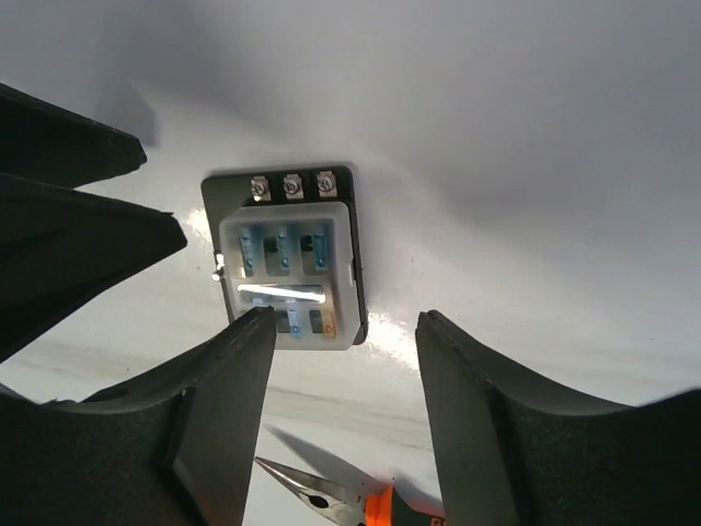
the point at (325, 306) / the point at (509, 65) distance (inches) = 4.6
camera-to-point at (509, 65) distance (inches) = 6.2
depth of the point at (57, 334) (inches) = 10.2
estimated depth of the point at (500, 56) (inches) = 6.2
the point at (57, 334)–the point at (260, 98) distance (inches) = 7.8
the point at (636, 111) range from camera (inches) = 6.1
